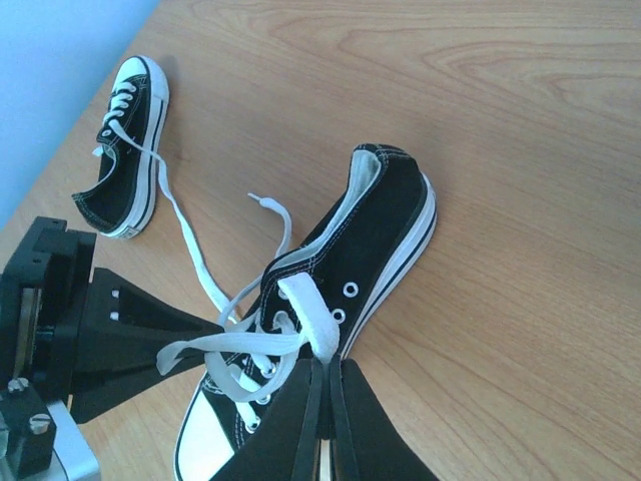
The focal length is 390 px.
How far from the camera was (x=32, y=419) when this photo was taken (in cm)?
12.4

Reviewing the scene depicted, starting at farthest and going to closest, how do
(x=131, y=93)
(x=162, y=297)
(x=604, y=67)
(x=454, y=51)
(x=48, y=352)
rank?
(x=131, y=93)
(x=162, y=297)
(x=454, y=51)
(x=604, y=67)
(x=48, y=352)

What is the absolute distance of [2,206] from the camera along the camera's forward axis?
644mm

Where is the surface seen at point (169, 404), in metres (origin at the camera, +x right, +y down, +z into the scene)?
(-0.125, 0.136, 0.322)

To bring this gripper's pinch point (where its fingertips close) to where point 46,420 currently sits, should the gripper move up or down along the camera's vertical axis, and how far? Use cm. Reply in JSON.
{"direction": "down", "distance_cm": 2.4}

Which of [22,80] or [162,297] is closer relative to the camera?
[162,297]

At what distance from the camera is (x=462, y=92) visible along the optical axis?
281 mm

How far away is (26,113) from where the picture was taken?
0.609 m

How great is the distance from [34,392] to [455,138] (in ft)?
0.874

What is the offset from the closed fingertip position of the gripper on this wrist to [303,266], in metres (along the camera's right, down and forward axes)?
(-0.011, -0.019, 0.128)

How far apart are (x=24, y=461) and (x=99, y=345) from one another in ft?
0.186

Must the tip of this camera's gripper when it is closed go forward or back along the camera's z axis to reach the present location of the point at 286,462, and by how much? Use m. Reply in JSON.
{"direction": "back", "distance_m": 0.040}

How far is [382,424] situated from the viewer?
0.061 meters

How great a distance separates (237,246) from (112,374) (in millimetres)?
173

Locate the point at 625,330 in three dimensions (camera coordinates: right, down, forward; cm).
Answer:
(14.9, 4.4, 19.0)

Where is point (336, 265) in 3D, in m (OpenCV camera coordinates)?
(0.009, 0.015, 0.227)

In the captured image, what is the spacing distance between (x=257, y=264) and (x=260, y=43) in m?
0.260

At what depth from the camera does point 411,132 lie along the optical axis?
0.292 meters

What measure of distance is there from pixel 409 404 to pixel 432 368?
2.5cm

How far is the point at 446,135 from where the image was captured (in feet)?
0.904

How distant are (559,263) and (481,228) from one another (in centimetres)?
4.7

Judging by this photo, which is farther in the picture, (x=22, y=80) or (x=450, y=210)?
(x=22, y=80)

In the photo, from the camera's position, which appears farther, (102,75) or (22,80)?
(102,75)

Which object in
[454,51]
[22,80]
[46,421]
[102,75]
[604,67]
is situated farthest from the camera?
[102,75]

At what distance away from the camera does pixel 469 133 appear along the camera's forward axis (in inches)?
10.52

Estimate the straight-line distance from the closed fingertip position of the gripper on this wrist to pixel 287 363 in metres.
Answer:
0.124

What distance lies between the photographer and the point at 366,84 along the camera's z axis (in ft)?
1.087
